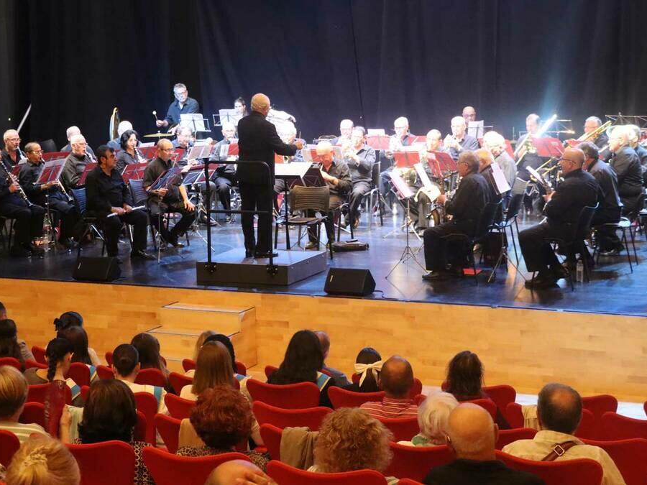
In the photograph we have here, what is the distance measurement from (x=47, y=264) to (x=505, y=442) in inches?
250

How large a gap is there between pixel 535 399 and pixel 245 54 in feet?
34.8

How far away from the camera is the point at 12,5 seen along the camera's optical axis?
14.5 metres

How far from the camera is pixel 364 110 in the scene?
14756 millimetres

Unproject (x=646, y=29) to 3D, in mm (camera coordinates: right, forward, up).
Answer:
(4480, 12392, 2953)

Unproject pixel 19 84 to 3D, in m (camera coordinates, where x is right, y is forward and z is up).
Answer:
(-5.18, 14.82, 2.70)

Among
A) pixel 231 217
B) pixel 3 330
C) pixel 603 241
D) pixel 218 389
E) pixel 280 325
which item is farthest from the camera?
pixel 231 217

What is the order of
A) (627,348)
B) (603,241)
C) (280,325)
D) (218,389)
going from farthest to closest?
(603,241)
(280,325)
(627,348)
(218,389)

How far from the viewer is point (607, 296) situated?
22.6ft

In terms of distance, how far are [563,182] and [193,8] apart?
9.31m

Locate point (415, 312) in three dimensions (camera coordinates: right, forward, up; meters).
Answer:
(0.70, 6.69, -0.53)

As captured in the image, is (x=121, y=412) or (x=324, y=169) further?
(x=324, y=169)

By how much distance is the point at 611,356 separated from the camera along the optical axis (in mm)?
6131

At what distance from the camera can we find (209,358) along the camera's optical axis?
3932 mm

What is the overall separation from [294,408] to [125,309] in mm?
3666

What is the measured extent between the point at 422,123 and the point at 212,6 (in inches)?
165

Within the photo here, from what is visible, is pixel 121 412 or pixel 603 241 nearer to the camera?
pixel 121 412

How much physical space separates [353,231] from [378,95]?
4.96 m

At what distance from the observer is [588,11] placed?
42.4 feet

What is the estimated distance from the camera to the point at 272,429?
135 inches

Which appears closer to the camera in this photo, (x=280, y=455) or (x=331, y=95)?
(x=280, y=455)

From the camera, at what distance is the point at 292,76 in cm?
1515

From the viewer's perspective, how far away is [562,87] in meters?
13.3
